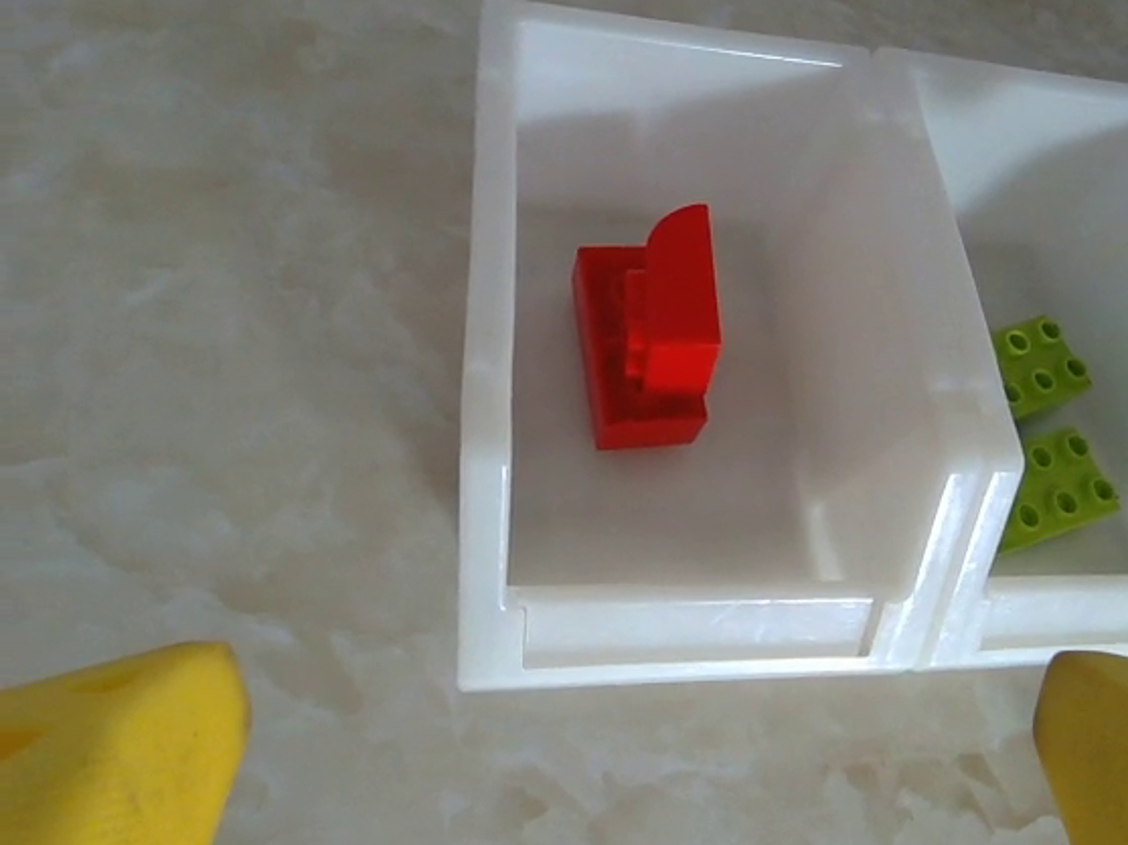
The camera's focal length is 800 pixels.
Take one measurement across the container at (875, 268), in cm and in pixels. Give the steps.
Real size ≈ 18.5 cm
Edge pixels: (875, 51), (875, 673)
Apparent size = 673 − 51 = 622 px
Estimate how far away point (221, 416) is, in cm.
23.6
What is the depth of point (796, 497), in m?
0.259
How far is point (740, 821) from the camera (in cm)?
21.5
